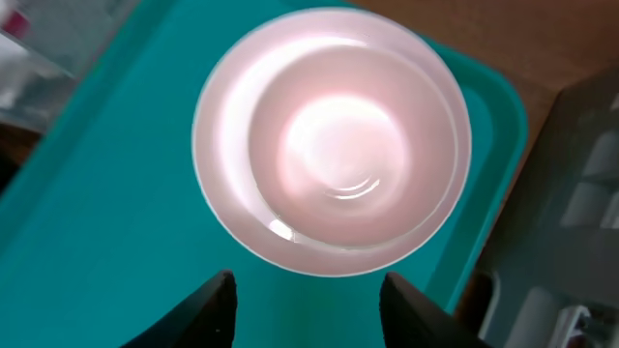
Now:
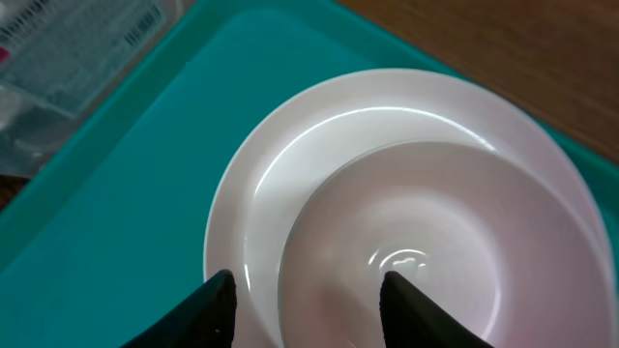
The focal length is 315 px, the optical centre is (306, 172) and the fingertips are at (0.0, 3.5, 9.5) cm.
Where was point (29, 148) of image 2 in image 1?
[38, 112]
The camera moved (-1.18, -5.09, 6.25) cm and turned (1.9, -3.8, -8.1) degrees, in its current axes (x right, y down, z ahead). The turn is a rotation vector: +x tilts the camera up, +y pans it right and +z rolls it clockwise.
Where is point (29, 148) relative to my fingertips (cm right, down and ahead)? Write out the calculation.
Same point in image 1: (38, 112)
Lens distortion: small
Corrected for the turn = (38, 112) rotated by (-1.9, 3.8, 8.1) degrees = (83, 92)
Parallax in y = 92 - 148 = -56 px
Pixels from centre = 92 - 172 = -80 px
Depth = (focal length * move down - pixels from centre * move ahead) / parallax = (315 * (-5.09) - (-80) * 6.25) / (-56) = (-1603.35 - (-500)) / (-56) = -1103.35 / (-56) = 19.7 cm
Right of the camera ≈ -17.6 cm
Down from the camera ≈ -1.6 cm
Offset = (right, down, depth) - fingertips = (-17.6, -1.6, 19.7) - (0.0, 3.5, 9.5) = (-17.6, -5.1, 10.2) cm
Would the fingertips close on that exact spot? no
